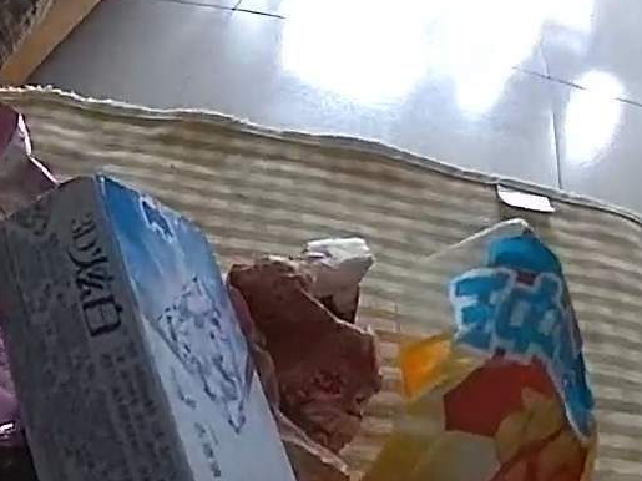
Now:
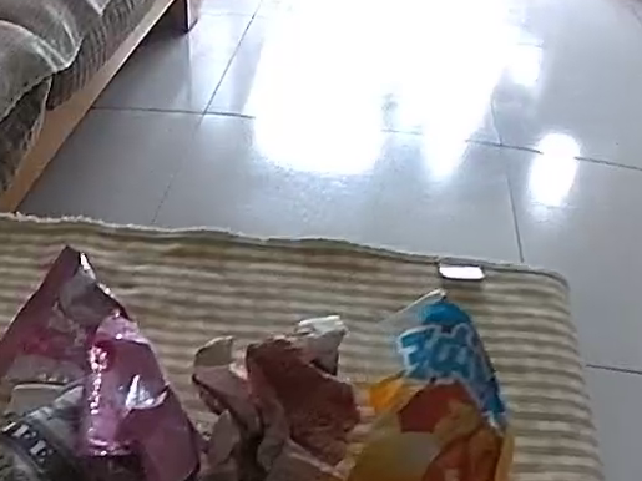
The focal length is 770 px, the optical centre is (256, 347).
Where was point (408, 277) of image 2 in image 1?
[458, 199]
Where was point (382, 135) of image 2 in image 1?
[423, 54]
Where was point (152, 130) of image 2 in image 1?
[176, 23]
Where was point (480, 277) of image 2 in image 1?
[549, 210]
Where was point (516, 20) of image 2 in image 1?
out of view
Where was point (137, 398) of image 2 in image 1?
hidden
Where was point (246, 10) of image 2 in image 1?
out of view
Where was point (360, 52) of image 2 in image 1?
out of view
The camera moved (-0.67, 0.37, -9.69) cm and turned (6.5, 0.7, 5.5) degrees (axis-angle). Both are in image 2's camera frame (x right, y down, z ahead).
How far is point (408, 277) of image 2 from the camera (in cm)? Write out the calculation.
Same point in image 1: (458, 199)
Lens distortion: too large to triangulate
Estimated depth ≈ 42.2 cm
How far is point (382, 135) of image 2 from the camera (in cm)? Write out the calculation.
Same point in image 1: (423, 54)
Lens distortion: too large to triangulate
Estimated depth ≈ 145.2 cm
